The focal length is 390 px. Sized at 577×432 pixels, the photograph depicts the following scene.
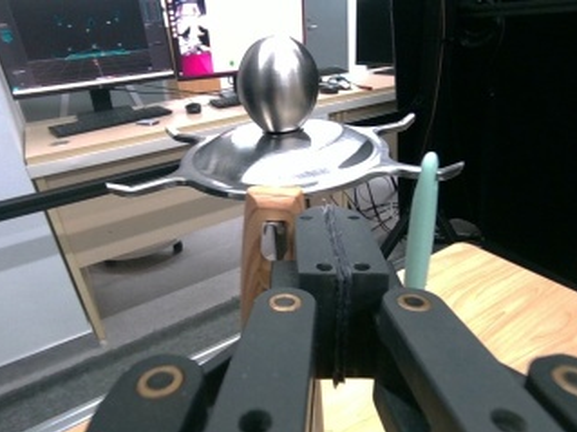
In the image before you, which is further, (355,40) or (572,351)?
(355,40)

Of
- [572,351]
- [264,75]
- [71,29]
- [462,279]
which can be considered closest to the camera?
[264,75]

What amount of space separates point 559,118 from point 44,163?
1628 mm

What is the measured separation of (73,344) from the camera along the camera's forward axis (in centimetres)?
138.7

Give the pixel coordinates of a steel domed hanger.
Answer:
[288, 150]

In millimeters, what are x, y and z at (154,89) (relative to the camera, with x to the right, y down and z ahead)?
(-631, -596, 1842)

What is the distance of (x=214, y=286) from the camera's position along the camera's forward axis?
5.630ft

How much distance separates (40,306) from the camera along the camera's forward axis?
1.29 m

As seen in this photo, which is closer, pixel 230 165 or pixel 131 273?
pixel 230 165

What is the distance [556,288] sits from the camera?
2.162 feet

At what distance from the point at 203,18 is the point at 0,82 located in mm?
767

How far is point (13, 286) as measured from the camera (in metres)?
1.23

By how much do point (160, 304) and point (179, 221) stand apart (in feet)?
1.30

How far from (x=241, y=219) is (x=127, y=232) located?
36.03 inches

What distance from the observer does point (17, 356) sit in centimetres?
130.8

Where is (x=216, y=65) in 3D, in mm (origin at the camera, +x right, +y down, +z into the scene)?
(-311, -644, 1680)

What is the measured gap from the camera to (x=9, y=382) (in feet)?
4.28

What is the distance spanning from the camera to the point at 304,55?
0.474ft
